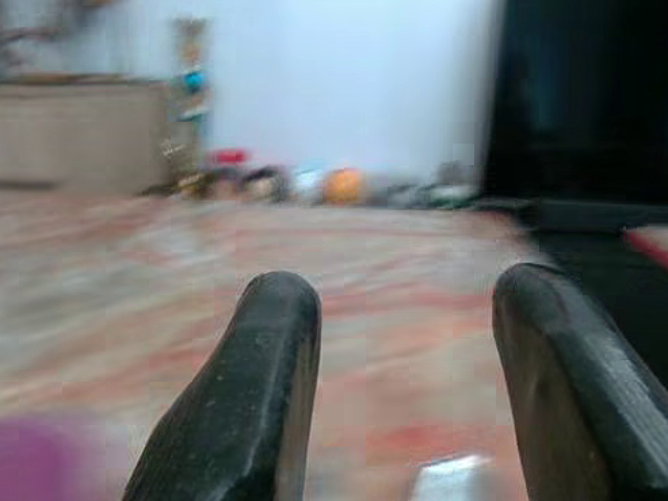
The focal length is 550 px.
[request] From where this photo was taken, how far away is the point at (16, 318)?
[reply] 47.9 centimetres.
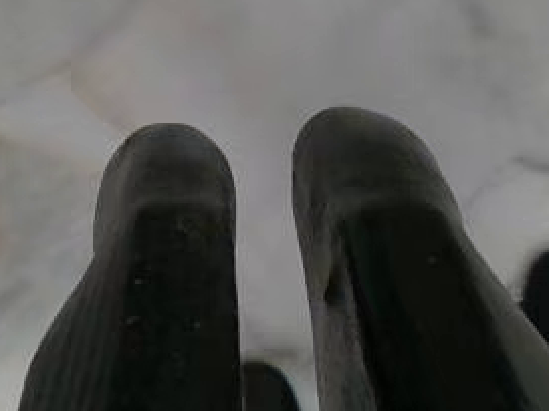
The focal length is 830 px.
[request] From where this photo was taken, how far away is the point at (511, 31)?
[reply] 67.5 centimetres.
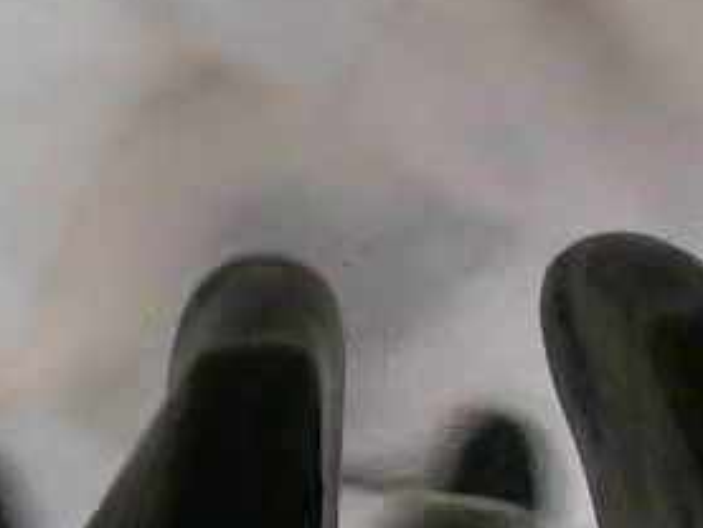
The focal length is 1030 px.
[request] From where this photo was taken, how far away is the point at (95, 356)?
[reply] 64.9 centimetres.
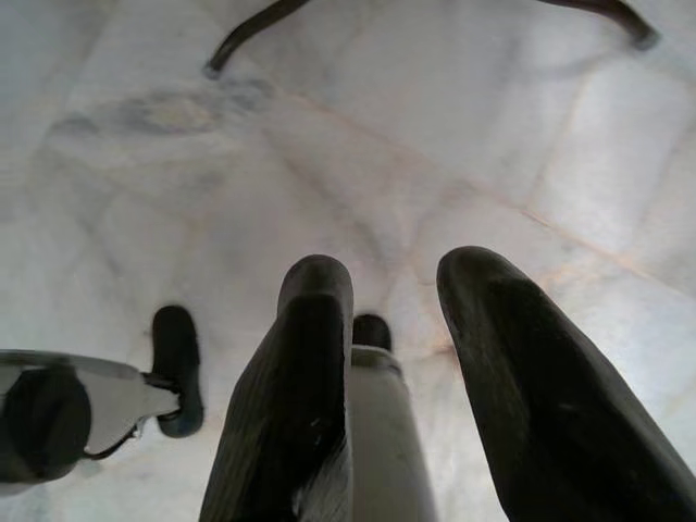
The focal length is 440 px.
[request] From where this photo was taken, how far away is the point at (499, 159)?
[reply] 62.3 centimetres.
